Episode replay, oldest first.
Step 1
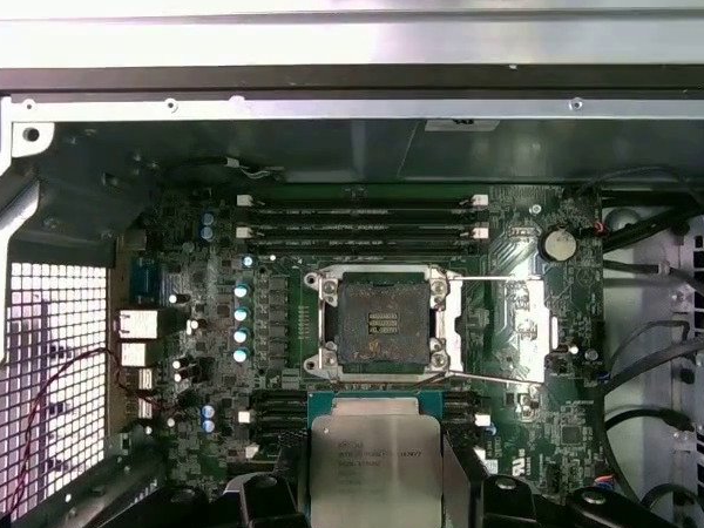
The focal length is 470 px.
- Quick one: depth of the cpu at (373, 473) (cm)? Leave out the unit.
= 15.1
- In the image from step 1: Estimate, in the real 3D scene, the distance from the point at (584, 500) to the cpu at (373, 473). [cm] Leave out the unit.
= 6.7
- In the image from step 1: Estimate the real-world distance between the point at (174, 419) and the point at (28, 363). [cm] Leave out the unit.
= 11.4
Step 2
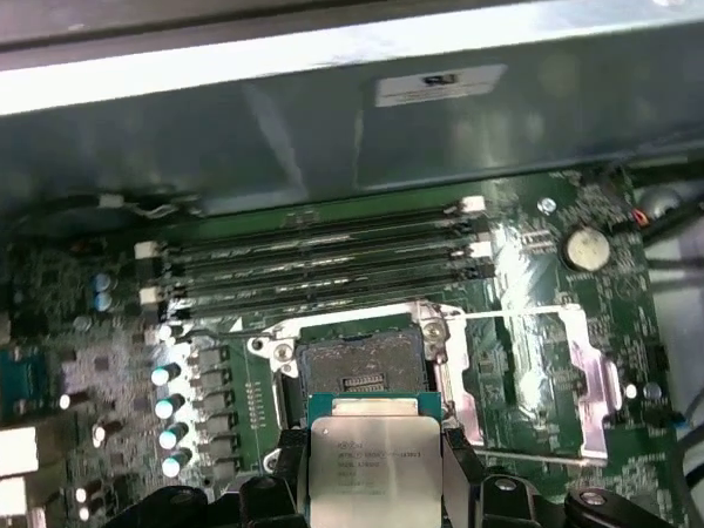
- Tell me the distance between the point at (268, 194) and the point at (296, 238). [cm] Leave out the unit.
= 2.8
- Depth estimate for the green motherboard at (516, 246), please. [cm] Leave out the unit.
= 22.3
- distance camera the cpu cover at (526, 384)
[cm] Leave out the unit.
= 21.9
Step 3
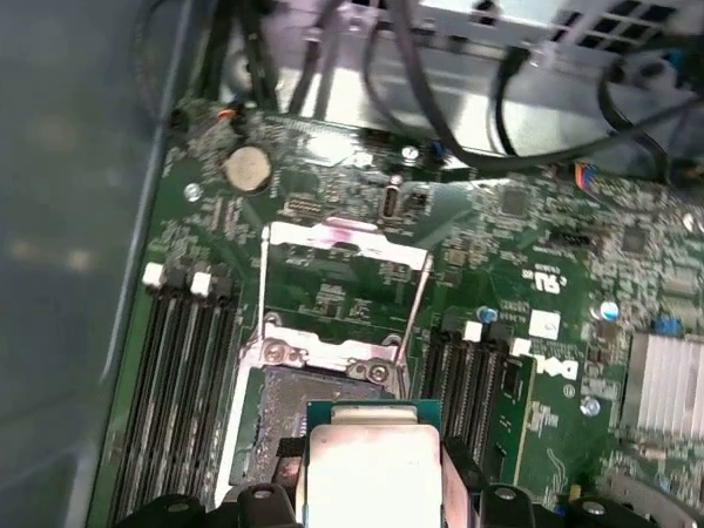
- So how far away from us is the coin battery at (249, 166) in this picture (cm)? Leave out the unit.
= 20.8
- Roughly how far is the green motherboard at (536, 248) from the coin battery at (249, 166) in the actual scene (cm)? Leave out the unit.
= 13.6
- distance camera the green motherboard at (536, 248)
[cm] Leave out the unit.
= 21.4
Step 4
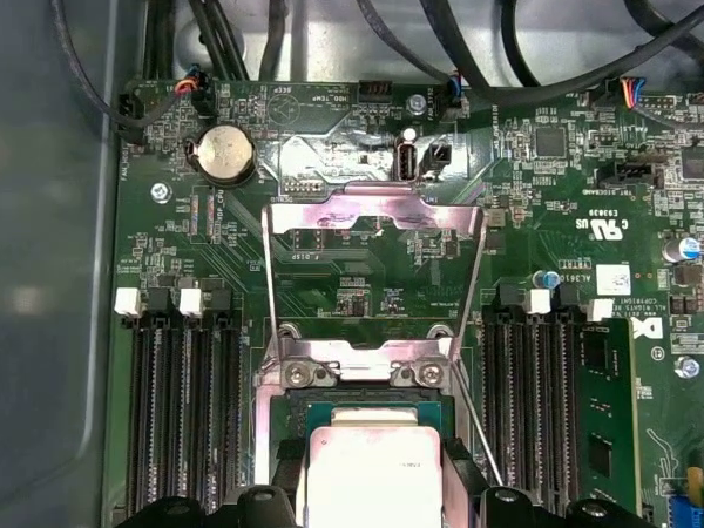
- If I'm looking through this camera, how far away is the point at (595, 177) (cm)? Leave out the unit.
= 17.9
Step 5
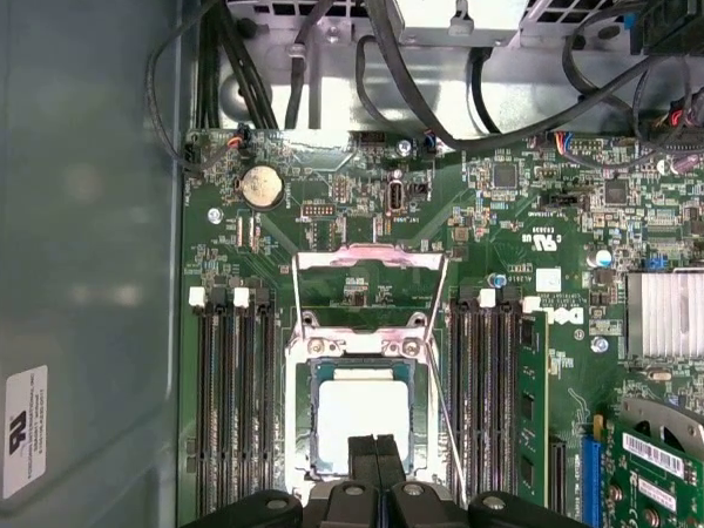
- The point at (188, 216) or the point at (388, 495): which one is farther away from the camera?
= point at (188, 216)
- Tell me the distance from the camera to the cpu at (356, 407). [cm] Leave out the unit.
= 22.2
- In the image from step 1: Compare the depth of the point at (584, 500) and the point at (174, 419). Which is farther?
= point at (174, 419)
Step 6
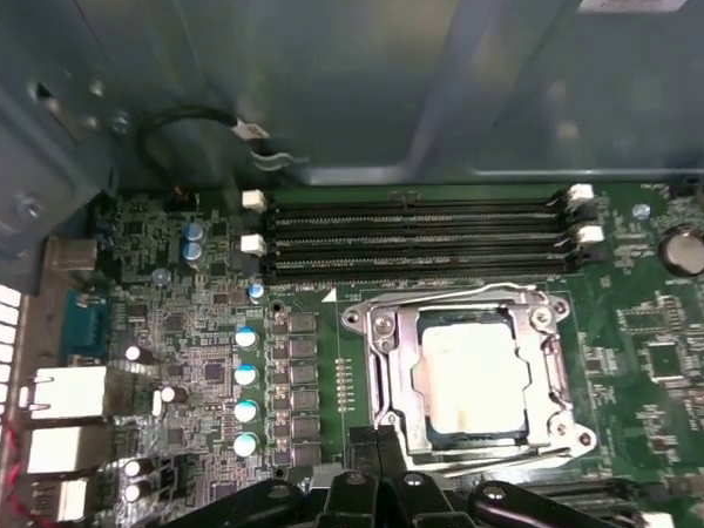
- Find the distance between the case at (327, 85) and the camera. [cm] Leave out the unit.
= 15.8
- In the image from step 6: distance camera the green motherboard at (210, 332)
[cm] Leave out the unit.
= 19.5
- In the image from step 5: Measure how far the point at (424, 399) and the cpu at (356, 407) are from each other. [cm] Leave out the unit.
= 3.4
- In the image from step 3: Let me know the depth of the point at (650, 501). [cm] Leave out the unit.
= 16.2
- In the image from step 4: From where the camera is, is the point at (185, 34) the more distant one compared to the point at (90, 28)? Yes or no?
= yes
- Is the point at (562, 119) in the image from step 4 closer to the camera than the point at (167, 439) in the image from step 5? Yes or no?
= yes
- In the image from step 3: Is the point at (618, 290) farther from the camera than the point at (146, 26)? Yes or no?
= yes
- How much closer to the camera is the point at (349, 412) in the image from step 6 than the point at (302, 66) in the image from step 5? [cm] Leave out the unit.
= 6.1
